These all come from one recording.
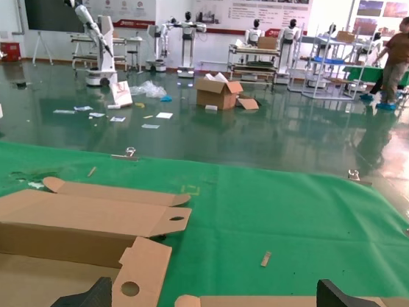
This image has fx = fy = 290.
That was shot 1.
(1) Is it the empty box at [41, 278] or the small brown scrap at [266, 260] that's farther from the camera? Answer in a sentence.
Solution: In this photo, of the empty box at [41, 278] and the small brown scrap at [266, 260], the more distant one is the small brown scrap.
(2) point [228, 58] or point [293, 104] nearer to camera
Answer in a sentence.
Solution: Comparing point [228, 58] with point [293, 104], the nearer to the camera is point [293, 104].
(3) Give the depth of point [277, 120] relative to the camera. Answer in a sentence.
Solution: Measured from the camera, point [277, 120] is 12.6 ft away.
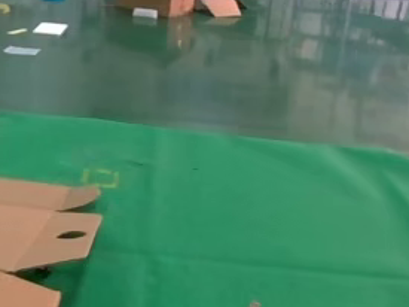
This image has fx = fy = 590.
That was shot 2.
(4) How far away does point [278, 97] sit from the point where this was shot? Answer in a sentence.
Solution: From where the picture was taken, point [278, 97] is about 10.0 ft away.
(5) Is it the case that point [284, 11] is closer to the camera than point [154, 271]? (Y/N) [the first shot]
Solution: N
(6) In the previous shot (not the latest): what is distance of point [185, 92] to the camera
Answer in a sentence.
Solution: In camera coordinates, point [185, 92] has a depth of 15.6 ft.
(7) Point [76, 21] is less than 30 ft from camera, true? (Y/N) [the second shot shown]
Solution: Y
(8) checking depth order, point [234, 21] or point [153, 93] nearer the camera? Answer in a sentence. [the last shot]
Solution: Measured from the camera, the closer of point [234, 21] and point [153, 93] is point [153, 93].
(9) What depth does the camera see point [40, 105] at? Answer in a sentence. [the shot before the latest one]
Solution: Measured from the camera, point [40, 105] is 11.9 ft away.
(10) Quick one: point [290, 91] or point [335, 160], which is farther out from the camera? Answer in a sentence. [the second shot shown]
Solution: Seen from the camera, of point [335, 160] and point [290, 91] the further one is point [290, 91].
